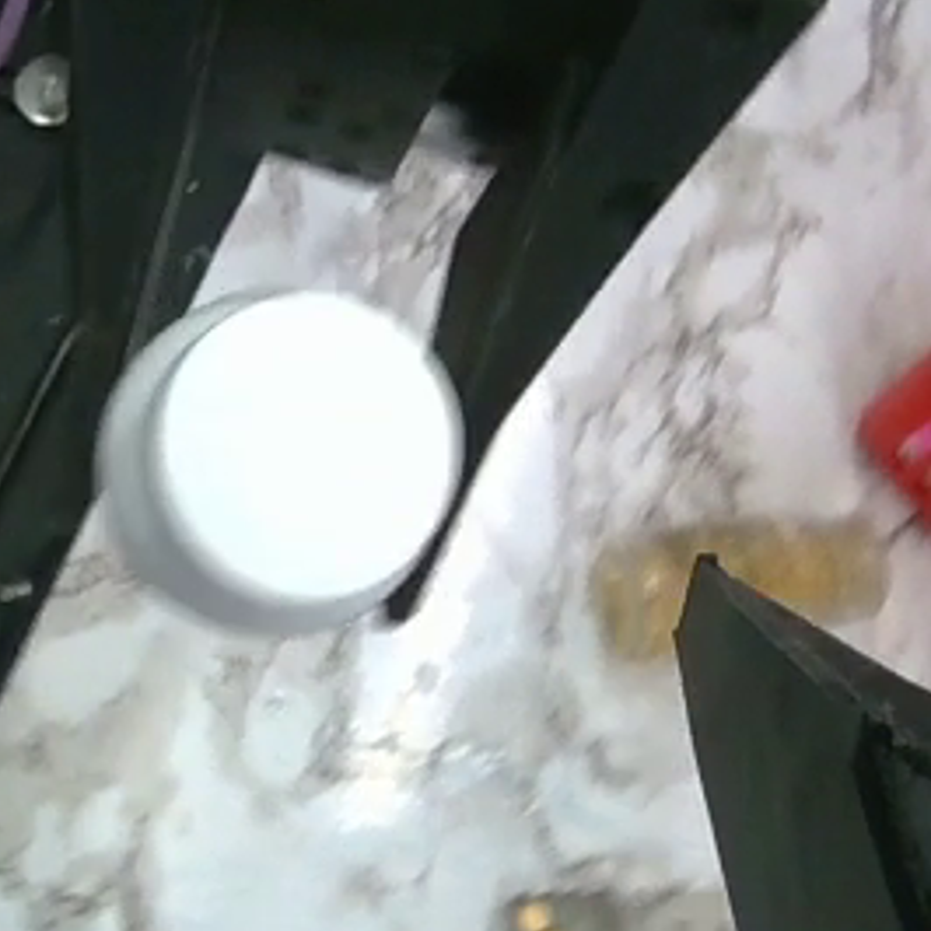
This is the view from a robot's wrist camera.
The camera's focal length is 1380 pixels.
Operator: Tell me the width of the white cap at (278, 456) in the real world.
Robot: Maybe 46mm.
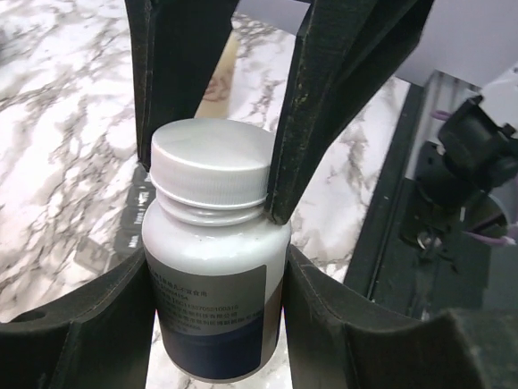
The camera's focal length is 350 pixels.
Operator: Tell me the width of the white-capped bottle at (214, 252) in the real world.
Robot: Maybe 44mm.
